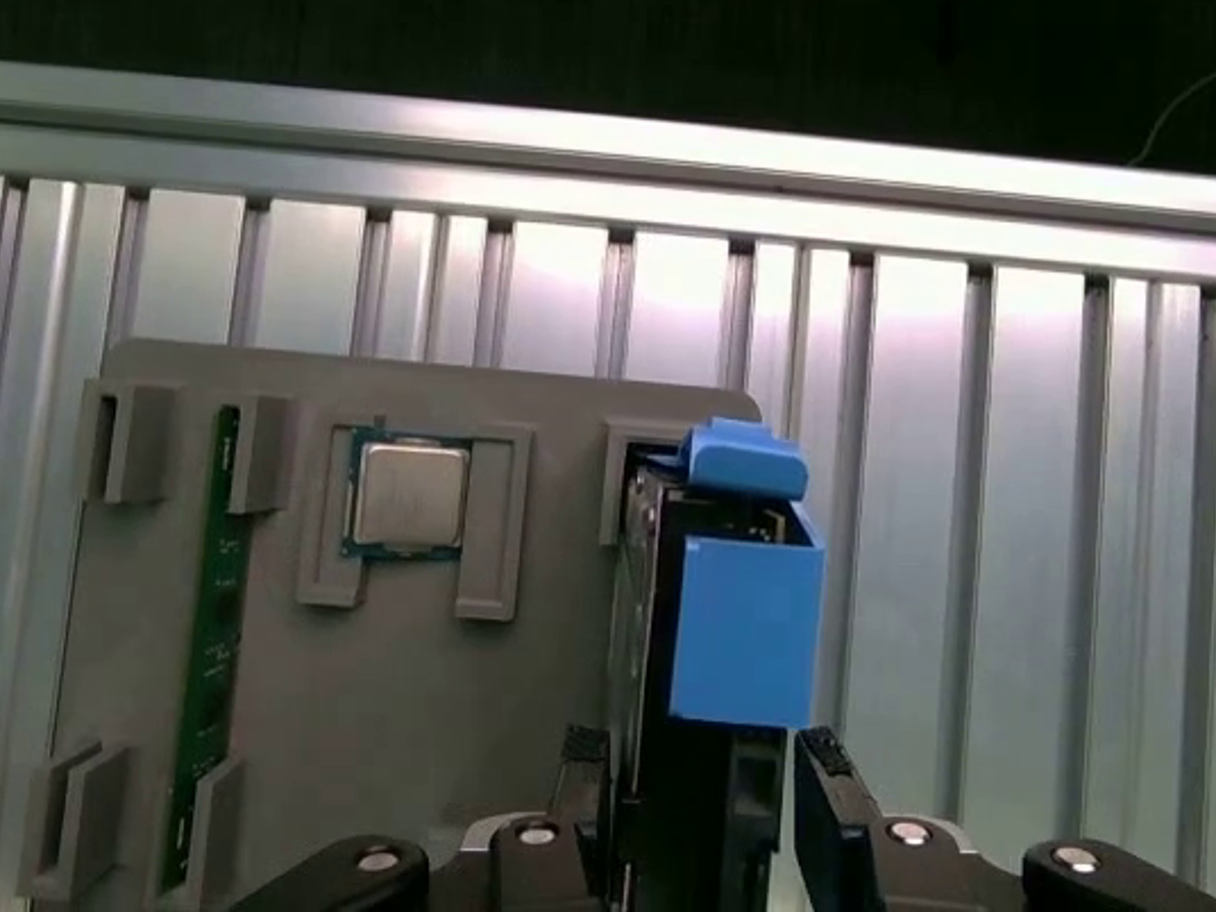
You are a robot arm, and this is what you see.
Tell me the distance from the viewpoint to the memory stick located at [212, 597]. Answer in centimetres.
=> 25.2 centimetres.
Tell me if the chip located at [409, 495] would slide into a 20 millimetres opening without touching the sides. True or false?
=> False.
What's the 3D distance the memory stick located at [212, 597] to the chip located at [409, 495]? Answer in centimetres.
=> 6.1 centimetres.
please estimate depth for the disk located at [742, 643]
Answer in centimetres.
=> 12.7 centimetres.
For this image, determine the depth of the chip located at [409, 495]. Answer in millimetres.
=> 266 millimetres.
